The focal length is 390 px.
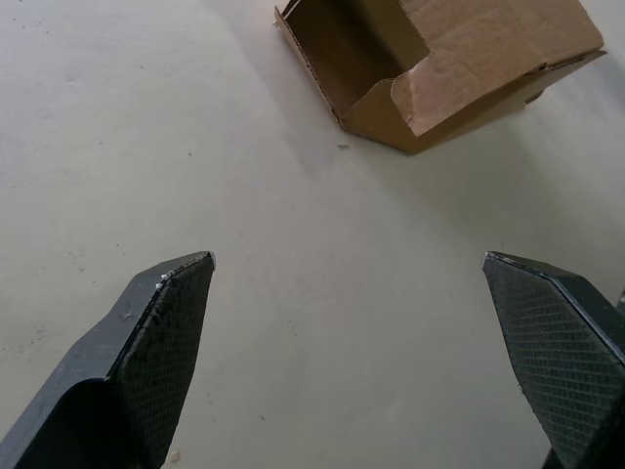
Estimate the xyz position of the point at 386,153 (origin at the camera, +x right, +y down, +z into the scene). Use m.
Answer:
(0.035, -0.038, 0.186)

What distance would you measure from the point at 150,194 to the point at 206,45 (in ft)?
0.259

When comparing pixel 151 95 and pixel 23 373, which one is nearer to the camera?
pixel 23 373

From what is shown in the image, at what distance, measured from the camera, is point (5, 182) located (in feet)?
0.377

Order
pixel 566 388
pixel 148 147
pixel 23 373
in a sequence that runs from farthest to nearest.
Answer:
pixel 148 147 → pixel 23 373 → pixel 566 388

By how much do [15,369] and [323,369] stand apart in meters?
0.087

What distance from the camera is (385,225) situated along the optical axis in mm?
167

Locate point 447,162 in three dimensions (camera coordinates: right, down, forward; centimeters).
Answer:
(7.1, -3.7, 20.2)

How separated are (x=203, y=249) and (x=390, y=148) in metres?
0.106

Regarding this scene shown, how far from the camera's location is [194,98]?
0.505 ft

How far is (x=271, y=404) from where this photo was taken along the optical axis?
11.5cm

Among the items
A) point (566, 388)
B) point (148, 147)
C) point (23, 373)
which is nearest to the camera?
point (566, 388)

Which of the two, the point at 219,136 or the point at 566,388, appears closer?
the point at 566,388

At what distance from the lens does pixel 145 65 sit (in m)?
0.151

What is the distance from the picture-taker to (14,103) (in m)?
0.125

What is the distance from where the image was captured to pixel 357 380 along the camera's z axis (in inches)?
5.22

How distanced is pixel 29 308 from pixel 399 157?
15.8 centimetres

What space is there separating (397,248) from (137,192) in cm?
10.4

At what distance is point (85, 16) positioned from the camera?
149 millimetres

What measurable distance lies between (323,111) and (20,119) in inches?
4.60

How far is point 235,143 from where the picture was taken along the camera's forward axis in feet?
0.503

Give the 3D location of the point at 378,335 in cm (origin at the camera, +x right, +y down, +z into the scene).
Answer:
(2.4, 3.8, 14.3)

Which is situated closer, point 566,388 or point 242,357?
point 566,388
